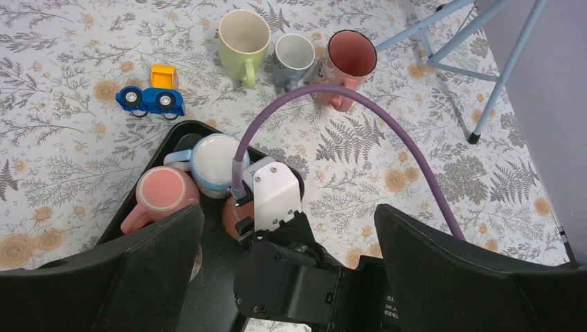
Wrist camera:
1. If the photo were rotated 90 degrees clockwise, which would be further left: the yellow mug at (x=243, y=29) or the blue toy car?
the blue toy car
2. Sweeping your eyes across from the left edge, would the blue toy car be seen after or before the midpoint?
before
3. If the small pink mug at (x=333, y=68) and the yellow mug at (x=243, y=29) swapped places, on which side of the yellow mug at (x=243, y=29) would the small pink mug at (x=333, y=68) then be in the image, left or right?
left
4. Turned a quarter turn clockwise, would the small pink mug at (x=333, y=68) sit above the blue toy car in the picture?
no
